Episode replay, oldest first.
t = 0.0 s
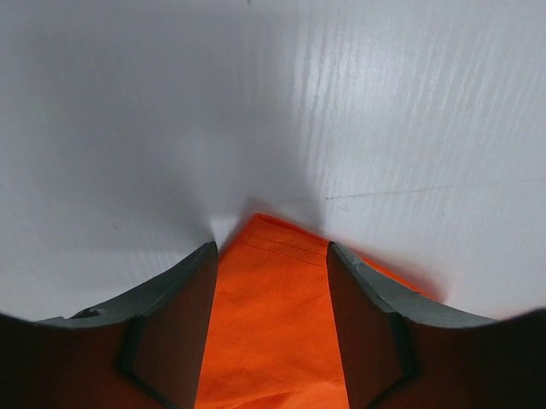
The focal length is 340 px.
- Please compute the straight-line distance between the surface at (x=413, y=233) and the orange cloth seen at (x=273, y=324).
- roughly 8.8 cm
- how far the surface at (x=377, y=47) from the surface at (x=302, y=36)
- roughly 2.7 cm
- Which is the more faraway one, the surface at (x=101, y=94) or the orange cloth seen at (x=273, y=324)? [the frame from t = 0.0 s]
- the orange cloth seen at (x=273, y=324)
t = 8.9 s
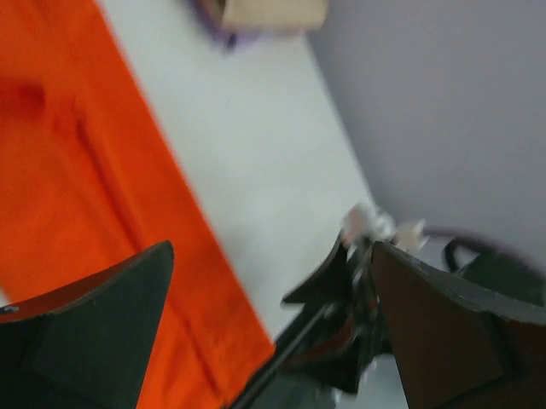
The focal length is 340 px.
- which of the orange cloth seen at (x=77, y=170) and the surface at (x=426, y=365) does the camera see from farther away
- the orange cloth seen at (x=77, y=170)
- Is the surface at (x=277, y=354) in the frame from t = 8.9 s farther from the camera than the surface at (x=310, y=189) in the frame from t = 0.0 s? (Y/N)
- Y
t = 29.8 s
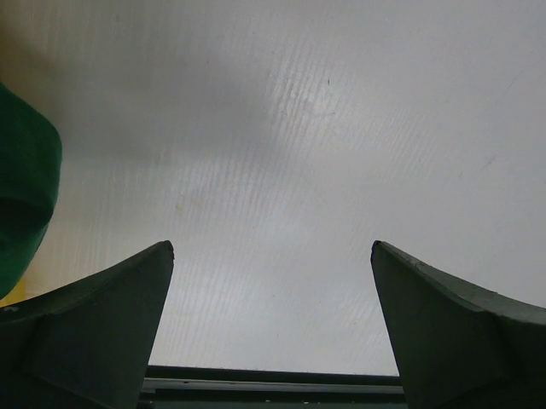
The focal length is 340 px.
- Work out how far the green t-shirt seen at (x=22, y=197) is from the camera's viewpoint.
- roughly 12.1 cm
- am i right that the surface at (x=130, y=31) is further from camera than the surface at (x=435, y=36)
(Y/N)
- N
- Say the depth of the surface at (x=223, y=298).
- roughly 24.5 cm
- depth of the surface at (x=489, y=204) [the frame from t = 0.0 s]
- roughly 16.7 cm
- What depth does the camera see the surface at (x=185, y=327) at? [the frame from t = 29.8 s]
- roughly 25.0 cm
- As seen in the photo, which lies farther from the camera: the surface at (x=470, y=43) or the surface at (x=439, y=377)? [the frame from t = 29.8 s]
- the surface at (x=470, y=43)
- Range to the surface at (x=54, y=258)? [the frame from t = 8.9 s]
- roughly 31.3 cm
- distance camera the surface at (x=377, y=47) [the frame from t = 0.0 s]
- roughly 11.5 cm
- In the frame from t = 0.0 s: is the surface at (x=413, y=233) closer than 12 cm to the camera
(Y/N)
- N
